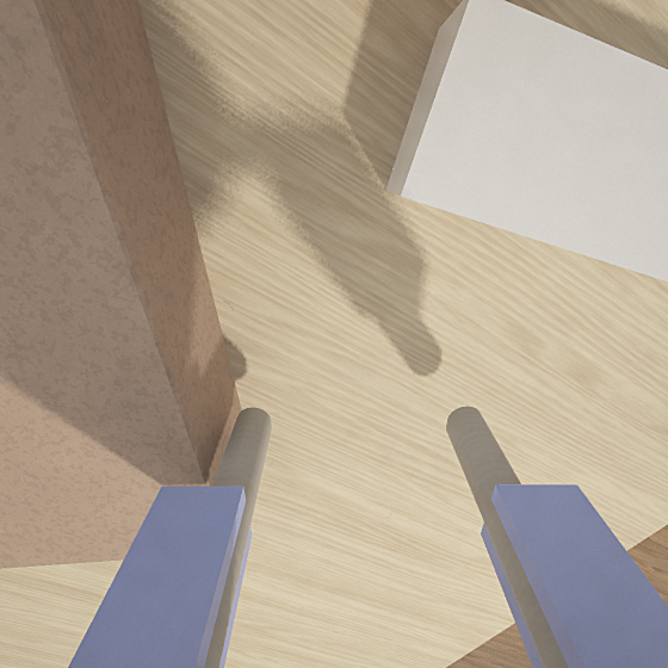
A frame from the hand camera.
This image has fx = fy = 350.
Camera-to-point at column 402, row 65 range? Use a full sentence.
Seen from the camera, the point at column 402, row 65 lies at a depth of 10.3 cm.
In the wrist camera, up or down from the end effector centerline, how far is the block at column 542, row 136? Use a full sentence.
Looking through the wrist camera, the vertical separation between the gripper's forward line and the block at column 542, row 136 is 9.9 cm up.
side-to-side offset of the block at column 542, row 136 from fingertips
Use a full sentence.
The arm's lateral step to align the jaws with the block at column 542, row 136 is 4.3 cm right.
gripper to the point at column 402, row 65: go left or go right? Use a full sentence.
In the photo, the point at column 402, row 65 is found to the right of the gripper.
